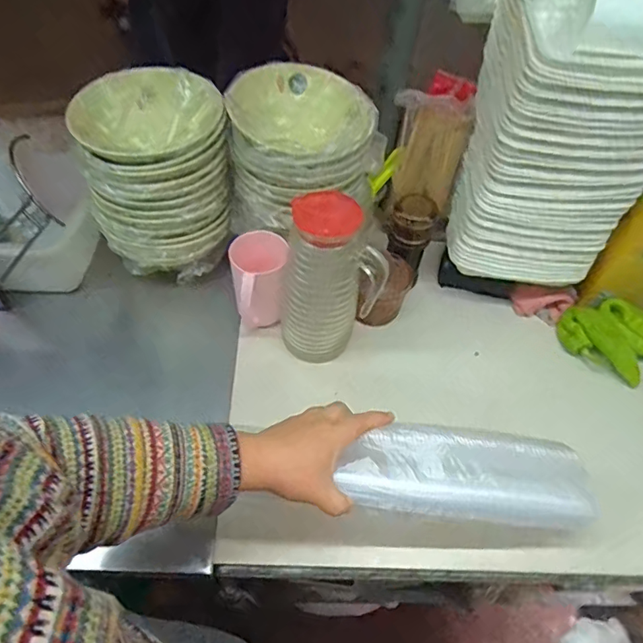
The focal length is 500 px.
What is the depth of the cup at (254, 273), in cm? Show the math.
Opposite edges: (254, 230), (270, 326)
Real size ≈ 13.1 cm
Apparent size = √((270 − 254)² + (326 − 230)²) = 97 px
Distance from the camera = focal length × real size / apparent size = 500 × 13.1 / 97 = 67.5 cm
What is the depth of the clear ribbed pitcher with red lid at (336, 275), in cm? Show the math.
Opposite edges: (337, 190), (318, 363)
Real size ≈ 21.7 cm
Apparent size = √((337 − 318)² + (363 − 190)²) = 174 px
Distance from the camera = focal length × real size / apparent size = 500 × 21.7 / 174 = 62.4 cm
